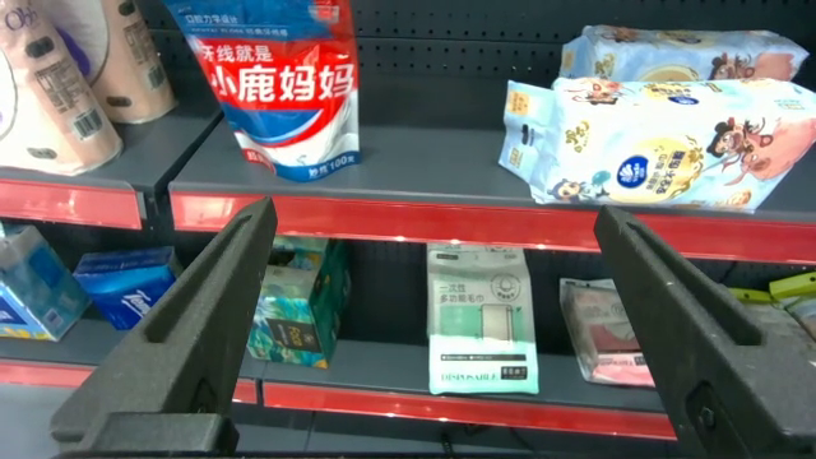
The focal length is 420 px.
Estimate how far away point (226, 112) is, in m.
0.387
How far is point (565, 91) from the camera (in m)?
0.341
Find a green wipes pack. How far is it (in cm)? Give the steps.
Position in the image: (480, 295)
Endpoints: (428, 320), (531, 318)
Span in pixels = sqrt((531 - 428)^2 + (320 - 318)^2) = 103 px
Physical span: about 16.0 cm
Distance = focal length * physical span / span in pixels = 420 * 16.0 / 103 = 65.2 cm
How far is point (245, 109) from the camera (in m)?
0.370
